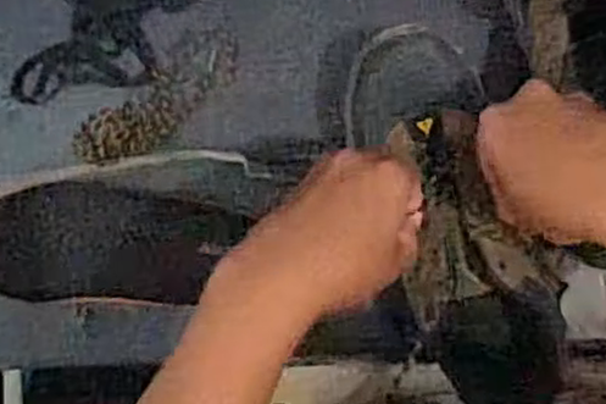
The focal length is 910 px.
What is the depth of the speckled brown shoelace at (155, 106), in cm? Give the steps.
Edge pixels: (84, 162), (235, 40)
Real span ≈ 15.4 cm
Span in the image = √((235 − 84)² + (162 − 40)²) = 194 px
Depth = focal length × real span / span in the image = 910 × 15.4 / 194 = 72.2 cm
